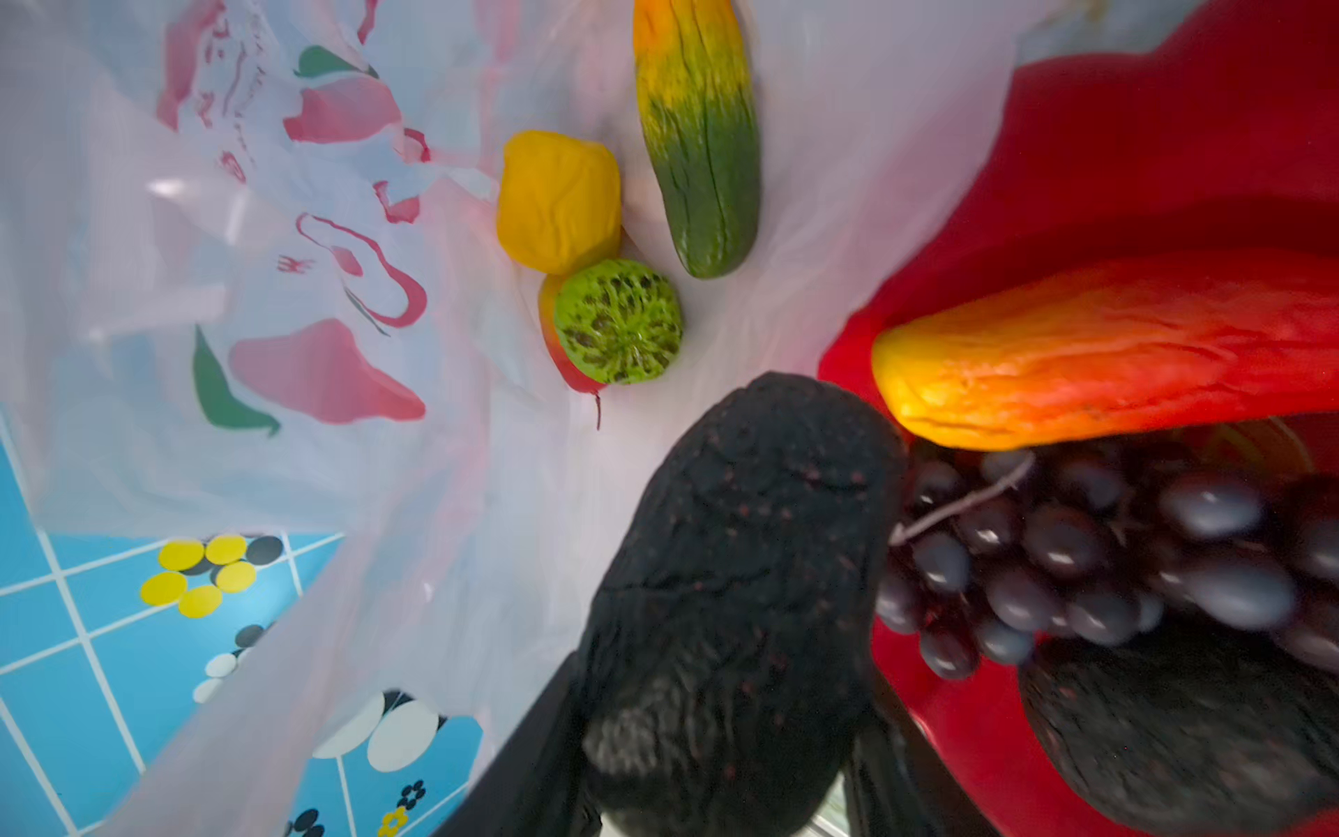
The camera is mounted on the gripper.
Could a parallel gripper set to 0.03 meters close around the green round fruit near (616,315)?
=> No.
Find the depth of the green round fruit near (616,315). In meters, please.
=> 0.248 meters.
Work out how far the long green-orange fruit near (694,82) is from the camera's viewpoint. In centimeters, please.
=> 19.8 centimeters.
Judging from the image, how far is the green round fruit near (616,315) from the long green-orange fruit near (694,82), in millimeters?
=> 105 millimeters.
